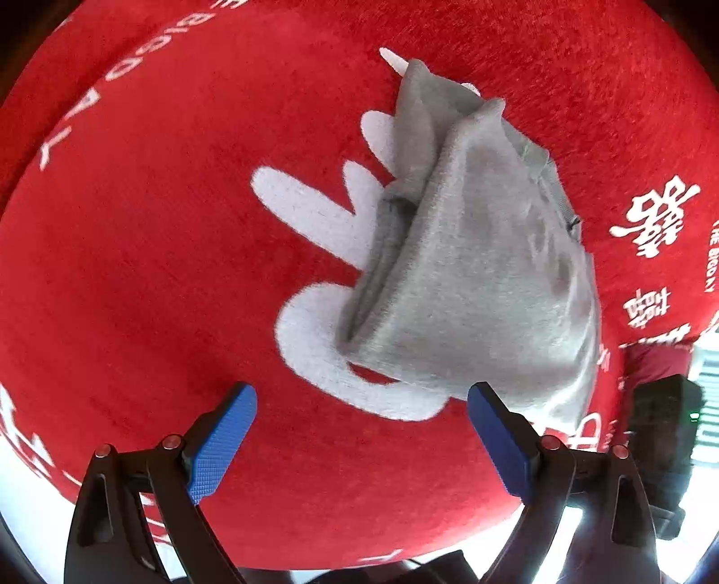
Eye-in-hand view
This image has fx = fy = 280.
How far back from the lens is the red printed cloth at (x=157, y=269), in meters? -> 0.108 m
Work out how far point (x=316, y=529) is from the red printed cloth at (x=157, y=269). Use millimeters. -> 190 mm
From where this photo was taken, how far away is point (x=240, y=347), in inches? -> 5.0 in
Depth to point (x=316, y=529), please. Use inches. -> 5.7 in
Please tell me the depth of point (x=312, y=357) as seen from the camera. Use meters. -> 0.143 m
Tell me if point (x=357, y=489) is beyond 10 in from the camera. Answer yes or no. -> No
